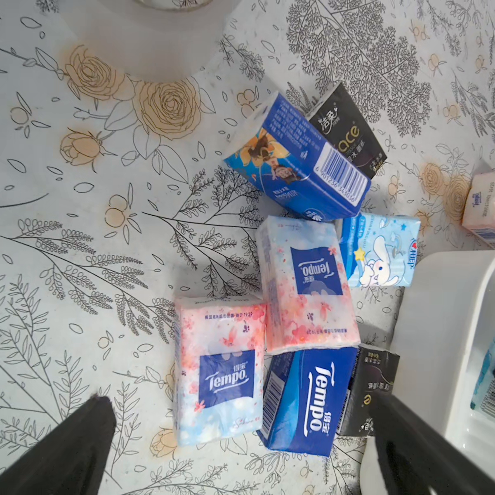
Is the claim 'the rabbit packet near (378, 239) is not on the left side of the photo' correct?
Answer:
yes
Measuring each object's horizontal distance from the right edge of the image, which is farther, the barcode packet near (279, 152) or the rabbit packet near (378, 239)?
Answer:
the barcode packet
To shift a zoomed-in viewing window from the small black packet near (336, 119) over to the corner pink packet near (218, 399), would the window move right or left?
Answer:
left
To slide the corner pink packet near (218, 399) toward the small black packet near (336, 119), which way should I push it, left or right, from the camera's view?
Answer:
right
